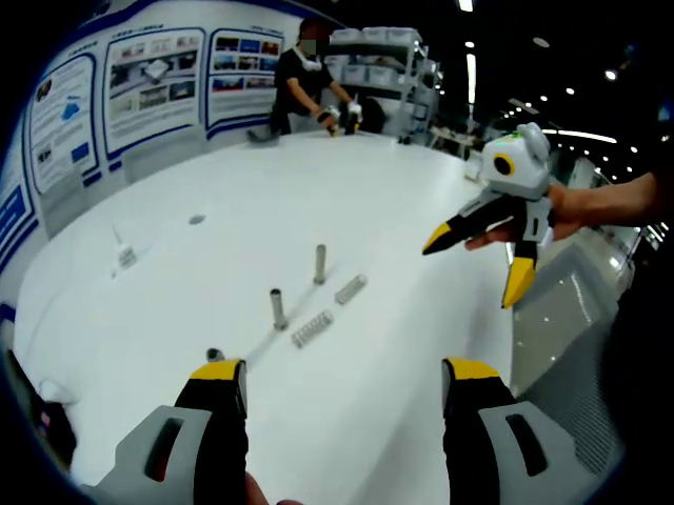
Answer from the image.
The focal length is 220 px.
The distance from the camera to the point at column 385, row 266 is 33.9 cm.
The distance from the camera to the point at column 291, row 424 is 15.7 cm.
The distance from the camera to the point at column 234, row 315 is 24.0 cm.
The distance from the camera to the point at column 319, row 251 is 26.4 cm.
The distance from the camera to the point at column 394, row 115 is 199.3 cm.
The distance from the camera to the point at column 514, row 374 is 20.2 cm.
